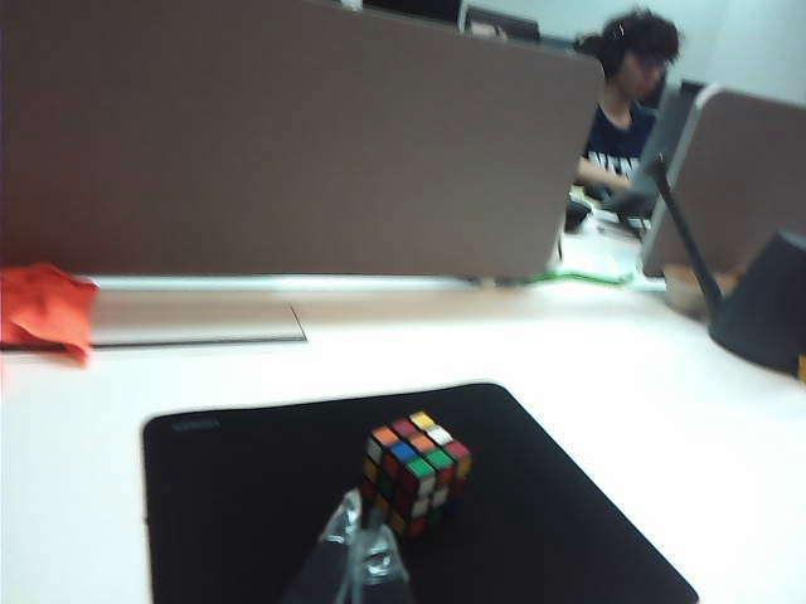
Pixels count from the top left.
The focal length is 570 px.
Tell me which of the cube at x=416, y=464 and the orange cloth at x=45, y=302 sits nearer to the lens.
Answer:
the cube
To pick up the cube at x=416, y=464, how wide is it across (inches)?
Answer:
3.4 inches
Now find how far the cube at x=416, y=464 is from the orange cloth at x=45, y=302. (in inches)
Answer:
16.6 inches
